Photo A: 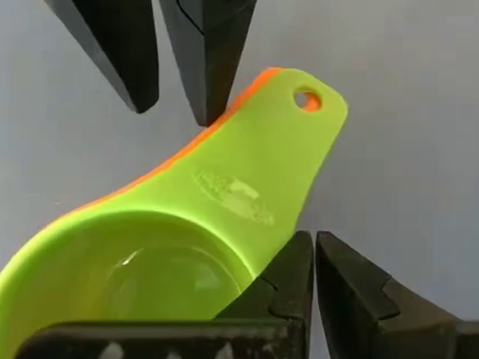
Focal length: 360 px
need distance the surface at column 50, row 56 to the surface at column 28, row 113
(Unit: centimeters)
I get 2.7 cm.
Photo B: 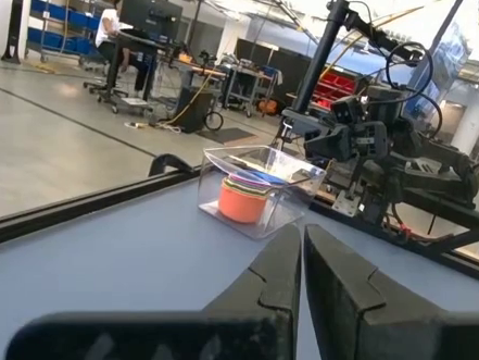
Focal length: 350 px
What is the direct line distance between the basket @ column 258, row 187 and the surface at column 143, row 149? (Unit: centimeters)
Just about 301.0 cm.
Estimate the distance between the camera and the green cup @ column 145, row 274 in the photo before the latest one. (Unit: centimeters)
Around 11.6 cm.
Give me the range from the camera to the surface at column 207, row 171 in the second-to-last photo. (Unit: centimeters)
Approximately 8.6 cm.
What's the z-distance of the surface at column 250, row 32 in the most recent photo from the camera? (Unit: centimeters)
I'd say 500.9 cm.
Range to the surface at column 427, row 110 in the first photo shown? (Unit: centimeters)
It's about 15.6 cm away.
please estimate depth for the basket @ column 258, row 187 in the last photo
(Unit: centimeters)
I'd estimate 52.5 cm.
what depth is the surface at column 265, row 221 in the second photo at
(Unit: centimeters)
About 54.3 cm from the camera.
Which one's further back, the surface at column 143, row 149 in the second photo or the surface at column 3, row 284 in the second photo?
The surface at column 143, row 149 in the second photo lies farther out.
